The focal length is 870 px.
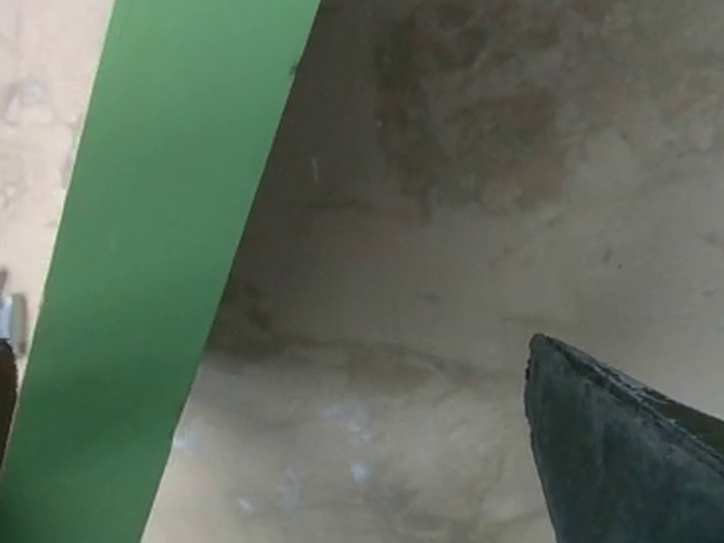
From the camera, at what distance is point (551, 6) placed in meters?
0.28

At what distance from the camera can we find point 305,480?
1.278 ft

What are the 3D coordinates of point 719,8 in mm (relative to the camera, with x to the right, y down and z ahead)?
(104, -77, 256)

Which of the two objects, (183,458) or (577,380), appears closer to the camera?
(577,380)

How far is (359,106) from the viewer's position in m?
0.34

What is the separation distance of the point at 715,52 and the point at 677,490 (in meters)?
0.20

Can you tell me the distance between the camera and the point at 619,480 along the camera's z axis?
11.2 centimetres

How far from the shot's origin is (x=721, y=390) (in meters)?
0.28

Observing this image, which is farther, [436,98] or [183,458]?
[183,458]

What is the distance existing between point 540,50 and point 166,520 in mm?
308

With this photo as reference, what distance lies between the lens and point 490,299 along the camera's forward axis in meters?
0.32

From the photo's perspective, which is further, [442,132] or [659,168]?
[442,132]

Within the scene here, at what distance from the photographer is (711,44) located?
26.0cm

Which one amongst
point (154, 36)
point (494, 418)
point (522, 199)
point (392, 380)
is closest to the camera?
point (154, 36)

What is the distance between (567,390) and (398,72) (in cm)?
21.5

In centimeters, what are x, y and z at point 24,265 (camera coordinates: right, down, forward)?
(-20.1, -0.3, 49.7)

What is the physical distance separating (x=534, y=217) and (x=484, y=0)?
0.252ft

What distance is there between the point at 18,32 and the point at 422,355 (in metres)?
0.30

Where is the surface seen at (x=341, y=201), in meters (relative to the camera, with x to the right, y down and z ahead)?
(-0.009, -0.028, 0.348)

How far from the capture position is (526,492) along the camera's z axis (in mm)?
324

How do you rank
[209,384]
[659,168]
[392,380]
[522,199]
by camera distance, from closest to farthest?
1. [659,168]
2. [522,199]
3. [392,380]
4. [209,384]

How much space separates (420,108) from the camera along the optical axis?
0.32m
